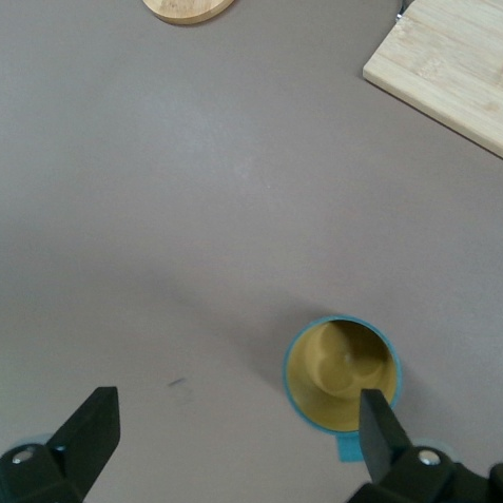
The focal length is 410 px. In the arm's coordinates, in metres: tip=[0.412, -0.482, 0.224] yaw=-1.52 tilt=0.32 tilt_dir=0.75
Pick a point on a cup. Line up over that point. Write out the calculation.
Cup: at (340, 355)
Spot straight below the gripper: (304, 361)
Error right in the image ≈ 0.032 m
Error up in the image ≈ 0.002 m
Image right, in the arm's axes = (cos(yaw), sin(yaw)) = (cos(-1.52), sin(-1.52)) = (0.051, -0.999)
Image up, in the arm's axes = (-sin(yaw), cos(yaw)) = (0.999, 0.051)
Move = error right * image right + error up * image up = 0.032 * (0.051, -0.999) + 0.002 * (0.999, 0.051) = (0.004, -0.032) m
Goal = tip + move = (0.412, -0.482) + (0.004, -0.032) = (0.416, -0.514) m
Distance to move = sqrt(0.004^2 + (-0.032)^2) = 0.032 m
Lined up before the move (within 0.02 m)? 0.032 >= 0.02, so no
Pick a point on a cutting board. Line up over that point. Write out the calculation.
Cutting board: at (443, 60)
Spot straight below the gripper: (304, 361)
Error right in the image ≈ 0.142 m
Error up in the image ≈ 0.274 m
Image right, in the arm's axes = (cos(yaw), sin(yaw)) = (cos(-1.52), sin(-1.52)) = (0.051, -0.999)
Image up, in the arm's axes = (-sin(yaw), cos(yaw)) = (0.999, 0.051)
Move = error right * image right + error up * image up = 0.142 * (0.051, -0.999) + 0.274 * (0.999, 0.051) = (0.281, -0.128) m
Goal = tip + move = (0.412, -0.482) + (0.281, -0.128) = (0.693, -0.610) m
Distance to move = sqrt(0.281^2 + (-0.128)^2) = 0.309 m
Lined up before the move (within 0.02 m)? 0.309 >= 0.02, so no
